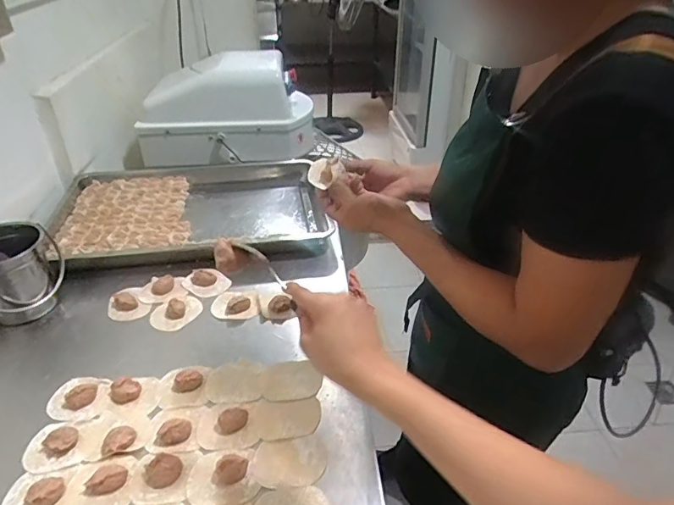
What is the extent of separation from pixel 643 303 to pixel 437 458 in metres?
0.43

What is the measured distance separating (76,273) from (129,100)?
0.81 metres

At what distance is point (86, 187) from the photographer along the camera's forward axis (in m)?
1.18

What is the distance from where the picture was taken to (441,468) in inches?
15.80

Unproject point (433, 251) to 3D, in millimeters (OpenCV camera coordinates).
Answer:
(117, -2, 592)

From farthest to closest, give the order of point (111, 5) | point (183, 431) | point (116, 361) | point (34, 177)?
point (111, 5) → point (34, 177) → point (116, 361) → point (183, 431)

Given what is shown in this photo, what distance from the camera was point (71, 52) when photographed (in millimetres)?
1312

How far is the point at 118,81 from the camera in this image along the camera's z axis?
58.97 inches

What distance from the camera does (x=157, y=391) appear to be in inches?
27.63

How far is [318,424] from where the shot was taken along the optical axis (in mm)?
658

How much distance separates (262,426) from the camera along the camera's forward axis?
65.8 cm

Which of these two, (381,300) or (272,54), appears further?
(381,300)

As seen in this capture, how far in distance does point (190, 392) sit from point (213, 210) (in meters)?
0.59

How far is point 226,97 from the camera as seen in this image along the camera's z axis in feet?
5.23

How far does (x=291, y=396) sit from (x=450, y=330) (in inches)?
9.87

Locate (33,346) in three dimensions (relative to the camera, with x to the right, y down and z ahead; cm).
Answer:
(-50.3, 15.6, 80.5)

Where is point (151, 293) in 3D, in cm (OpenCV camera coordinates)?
(-34.1, 7.5, 89.2)

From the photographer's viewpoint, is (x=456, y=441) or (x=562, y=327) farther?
(x=562, y=327)

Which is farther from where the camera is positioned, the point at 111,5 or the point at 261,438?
the point at 111,5

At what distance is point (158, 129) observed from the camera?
1.42m

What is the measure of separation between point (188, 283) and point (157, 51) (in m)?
1.43

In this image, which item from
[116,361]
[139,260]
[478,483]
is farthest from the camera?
[139,260]

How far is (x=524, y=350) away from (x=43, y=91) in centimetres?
114.7
